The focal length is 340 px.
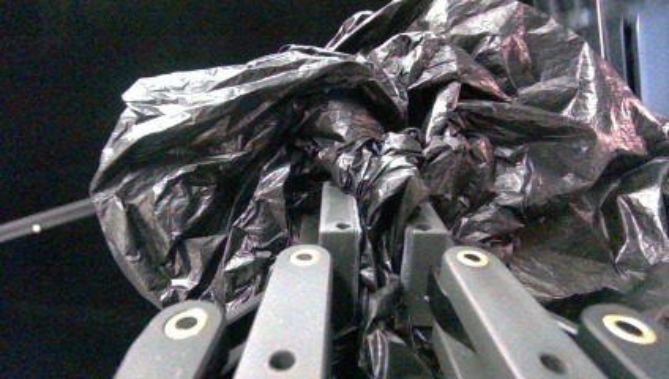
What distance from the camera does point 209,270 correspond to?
0.13 meters

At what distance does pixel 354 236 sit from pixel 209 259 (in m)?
0.07

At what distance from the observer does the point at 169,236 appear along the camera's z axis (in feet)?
0.40

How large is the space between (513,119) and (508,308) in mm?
111

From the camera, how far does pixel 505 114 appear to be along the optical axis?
0.483 ft

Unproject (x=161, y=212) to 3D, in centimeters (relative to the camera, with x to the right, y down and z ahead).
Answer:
(-6.2, 0.8, 12.3)

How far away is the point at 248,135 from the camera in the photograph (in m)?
0.14

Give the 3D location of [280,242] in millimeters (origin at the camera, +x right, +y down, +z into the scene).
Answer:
(-20, 20, 127)

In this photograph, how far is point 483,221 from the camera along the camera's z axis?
0.13 m

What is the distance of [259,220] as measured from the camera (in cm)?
12.8

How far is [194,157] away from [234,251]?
0.132 feet

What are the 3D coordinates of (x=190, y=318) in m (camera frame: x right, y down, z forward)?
(-0.026, 0.023, 0.061)

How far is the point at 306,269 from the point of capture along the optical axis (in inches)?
2.86

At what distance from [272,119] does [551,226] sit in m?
0.13

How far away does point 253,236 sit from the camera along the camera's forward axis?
0.419 feet

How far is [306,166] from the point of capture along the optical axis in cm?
14.2
